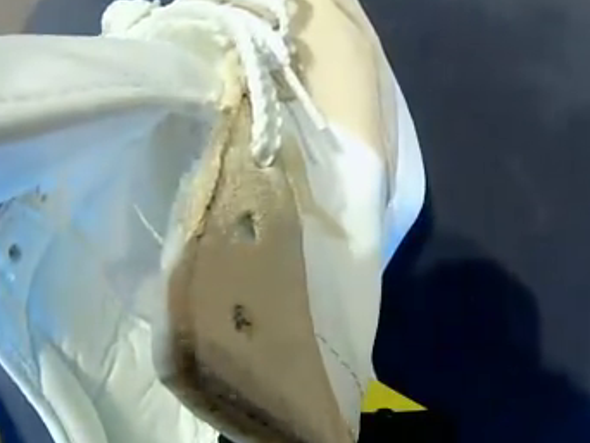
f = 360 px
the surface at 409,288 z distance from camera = 17.2 cm.
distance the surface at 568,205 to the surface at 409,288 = 9.7 cm.
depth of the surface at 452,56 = 18.7 cm.
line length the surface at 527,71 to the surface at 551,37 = 3.9 cm.
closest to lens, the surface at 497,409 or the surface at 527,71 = The surface at 497,409.
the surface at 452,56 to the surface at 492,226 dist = 10.6 cm.
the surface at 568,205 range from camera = 14.9 cm.
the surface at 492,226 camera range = 16.3 cm.
